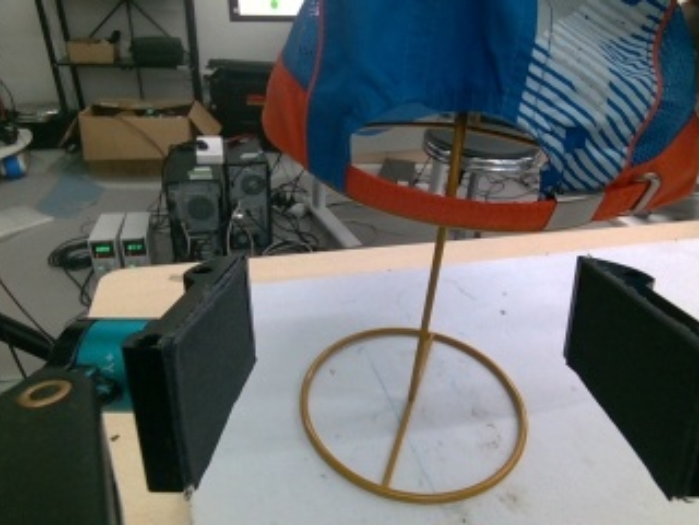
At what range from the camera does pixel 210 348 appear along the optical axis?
0.080 m

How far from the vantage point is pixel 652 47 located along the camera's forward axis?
16.6 centimetres

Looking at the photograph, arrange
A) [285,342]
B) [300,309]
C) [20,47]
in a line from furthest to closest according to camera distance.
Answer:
[20,47] → [300,309] → [285,342]

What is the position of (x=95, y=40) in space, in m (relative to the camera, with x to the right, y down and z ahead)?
(-1.417, -1.236, 2.671)

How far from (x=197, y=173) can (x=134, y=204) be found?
81.0 cm

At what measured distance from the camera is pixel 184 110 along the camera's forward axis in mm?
2546

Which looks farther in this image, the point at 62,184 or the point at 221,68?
the point at 221,68

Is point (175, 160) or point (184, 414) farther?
point (175, 160)

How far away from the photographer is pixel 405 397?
34.9 centimetres

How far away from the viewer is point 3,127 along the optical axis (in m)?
2.419

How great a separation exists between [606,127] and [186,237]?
150.4cm

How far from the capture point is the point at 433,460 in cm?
30.2

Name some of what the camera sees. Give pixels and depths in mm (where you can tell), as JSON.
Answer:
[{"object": "cap", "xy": [512, 77]}, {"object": "stand", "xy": [433, 285], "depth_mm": 290}]

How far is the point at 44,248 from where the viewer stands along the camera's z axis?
70.96 inches

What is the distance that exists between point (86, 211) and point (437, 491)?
220.3 centimetres

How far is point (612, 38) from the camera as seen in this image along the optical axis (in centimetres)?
16.5

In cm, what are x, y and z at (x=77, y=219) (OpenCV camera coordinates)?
(-113.6, -17.8, 201.0)

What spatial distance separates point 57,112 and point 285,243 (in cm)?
176.1
